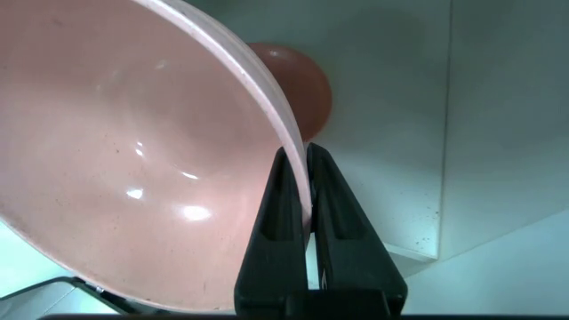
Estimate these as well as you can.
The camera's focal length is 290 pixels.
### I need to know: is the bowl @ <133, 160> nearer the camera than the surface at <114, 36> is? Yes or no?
No.

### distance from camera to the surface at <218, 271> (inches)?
5.5

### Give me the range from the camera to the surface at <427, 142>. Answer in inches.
10.2

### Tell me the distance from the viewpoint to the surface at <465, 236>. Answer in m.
0.210

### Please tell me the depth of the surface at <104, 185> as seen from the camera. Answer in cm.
15.5

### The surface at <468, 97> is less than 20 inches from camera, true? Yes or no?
Yes.

